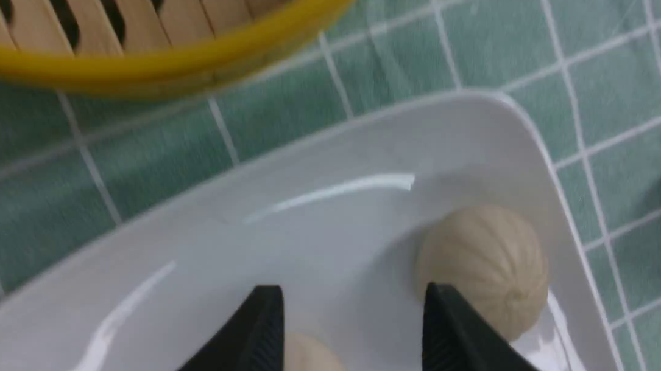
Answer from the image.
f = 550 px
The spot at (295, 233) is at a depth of 217mm.
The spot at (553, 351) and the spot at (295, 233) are 129mm apart.
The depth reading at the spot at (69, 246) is 206mm.
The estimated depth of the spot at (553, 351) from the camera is 246mm.
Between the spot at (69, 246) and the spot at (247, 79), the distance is 91mm.
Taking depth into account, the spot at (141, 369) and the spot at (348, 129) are 121mm apart.
